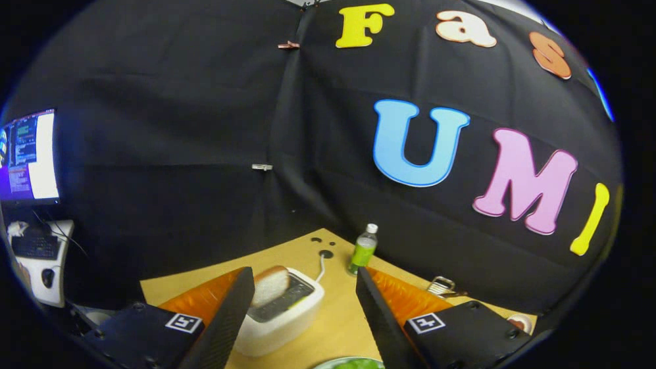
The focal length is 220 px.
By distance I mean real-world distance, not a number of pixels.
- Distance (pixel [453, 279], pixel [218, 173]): 40.3 inches
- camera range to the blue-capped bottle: no blue-capped bottle in this image
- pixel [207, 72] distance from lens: 24.8 inches
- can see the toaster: yes
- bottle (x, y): [363, 250]
